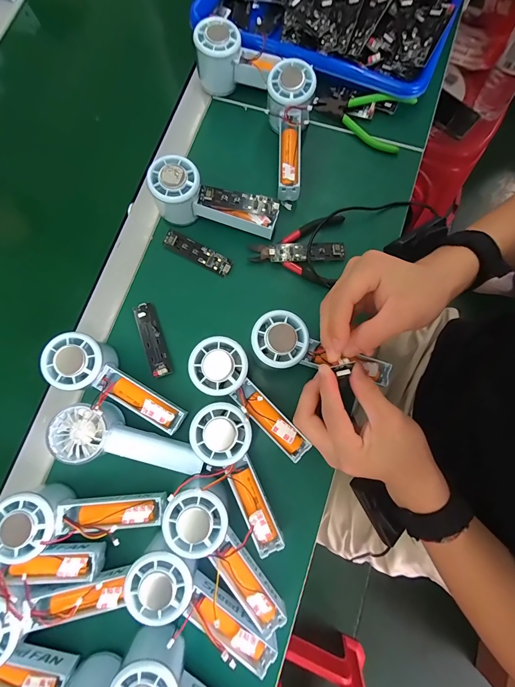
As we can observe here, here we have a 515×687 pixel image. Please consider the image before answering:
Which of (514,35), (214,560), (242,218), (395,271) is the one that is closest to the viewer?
(395,271)

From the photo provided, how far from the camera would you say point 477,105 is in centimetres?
69.5

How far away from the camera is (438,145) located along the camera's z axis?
2.301 feet

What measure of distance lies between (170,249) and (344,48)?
13.52 inches

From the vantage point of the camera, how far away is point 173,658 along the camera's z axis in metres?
0.283

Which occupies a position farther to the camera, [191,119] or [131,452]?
[191,119]

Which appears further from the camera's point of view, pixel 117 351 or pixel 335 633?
pixel 335 633

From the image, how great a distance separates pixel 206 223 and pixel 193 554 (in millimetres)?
353

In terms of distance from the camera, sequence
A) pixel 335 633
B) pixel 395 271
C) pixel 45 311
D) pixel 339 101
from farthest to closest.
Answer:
pixel 45 311, pixel 335 633, pixel 339 101, pixel 395 271

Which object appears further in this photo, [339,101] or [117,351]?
[339,101]

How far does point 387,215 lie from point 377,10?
10.74 inches

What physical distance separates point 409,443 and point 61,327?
4.065 feet

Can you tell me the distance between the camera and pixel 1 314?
1037 millimetres

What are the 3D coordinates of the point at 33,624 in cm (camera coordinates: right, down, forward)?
(-20.4, 25.5, 28.9)

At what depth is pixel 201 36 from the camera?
1.272 feet

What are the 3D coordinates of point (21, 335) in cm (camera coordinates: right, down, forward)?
(-79.7, -2.6, 107.0)

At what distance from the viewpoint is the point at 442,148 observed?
27.68 inches

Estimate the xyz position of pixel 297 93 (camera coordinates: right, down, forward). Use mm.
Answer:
(46, -292, 370)

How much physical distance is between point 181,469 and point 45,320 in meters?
1.072

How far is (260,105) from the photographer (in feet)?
1.416

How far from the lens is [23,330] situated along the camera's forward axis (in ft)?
3.524

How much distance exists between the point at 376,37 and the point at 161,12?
28.02 inches

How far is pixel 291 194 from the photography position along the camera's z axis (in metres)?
0.394
